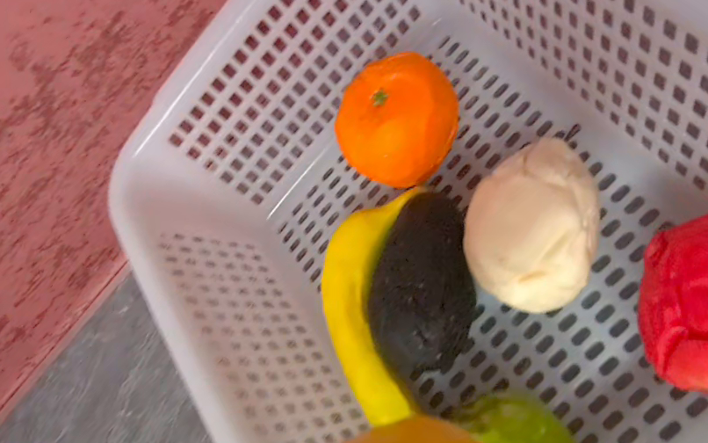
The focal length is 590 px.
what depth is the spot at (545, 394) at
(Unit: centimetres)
30.3 cm, roughly.
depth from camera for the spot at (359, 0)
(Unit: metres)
About 0.376 m.
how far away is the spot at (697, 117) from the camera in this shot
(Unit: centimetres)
25.6 cm.
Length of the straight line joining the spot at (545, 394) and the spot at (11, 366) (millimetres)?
My estimate is 469 mm.
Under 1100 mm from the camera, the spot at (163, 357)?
Yes
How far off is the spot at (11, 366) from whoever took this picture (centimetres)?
About 52.9 cm.
